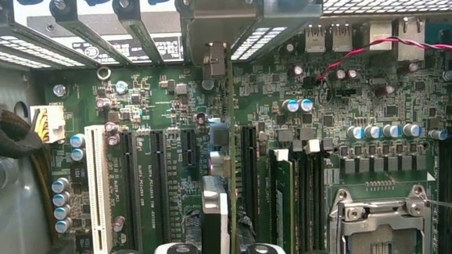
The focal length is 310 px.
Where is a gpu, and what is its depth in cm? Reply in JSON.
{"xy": [216, 240], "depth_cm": 12.3}
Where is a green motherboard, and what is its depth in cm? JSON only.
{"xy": [163, 119], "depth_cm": 21.1}
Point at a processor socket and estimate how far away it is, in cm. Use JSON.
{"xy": [378, 232], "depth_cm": 21.9}
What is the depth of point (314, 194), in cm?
21.6
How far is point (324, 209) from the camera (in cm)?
21.7
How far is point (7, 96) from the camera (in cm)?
17.7
